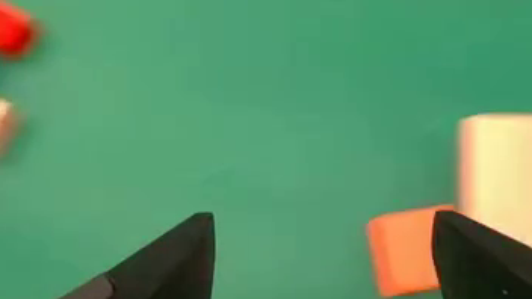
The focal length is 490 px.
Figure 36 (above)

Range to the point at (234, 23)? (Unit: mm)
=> 268 mm
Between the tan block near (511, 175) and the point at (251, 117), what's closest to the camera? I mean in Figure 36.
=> the tan block near (511, 175)
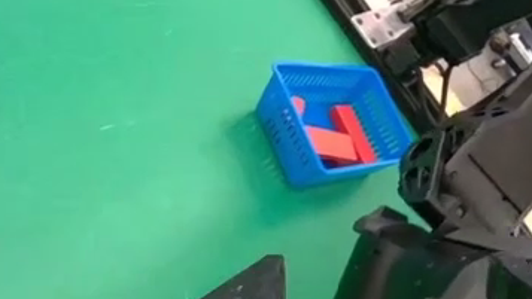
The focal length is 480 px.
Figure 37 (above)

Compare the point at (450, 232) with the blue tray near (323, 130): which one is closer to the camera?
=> the point at (450, 232)
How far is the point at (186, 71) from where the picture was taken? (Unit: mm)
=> 448 mm
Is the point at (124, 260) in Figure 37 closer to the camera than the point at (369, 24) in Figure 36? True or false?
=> false
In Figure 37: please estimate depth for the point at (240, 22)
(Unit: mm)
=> 526 mm
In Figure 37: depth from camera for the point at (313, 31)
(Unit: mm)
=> 595 mm
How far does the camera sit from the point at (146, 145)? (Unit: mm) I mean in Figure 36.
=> 255 mm
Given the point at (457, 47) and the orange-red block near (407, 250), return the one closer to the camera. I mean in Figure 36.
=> the orange-red block near (407, 250)
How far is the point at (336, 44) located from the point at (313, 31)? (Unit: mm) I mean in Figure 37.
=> 35 mm
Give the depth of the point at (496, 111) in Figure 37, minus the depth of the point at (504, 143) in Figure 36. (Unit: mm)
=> 76 mm
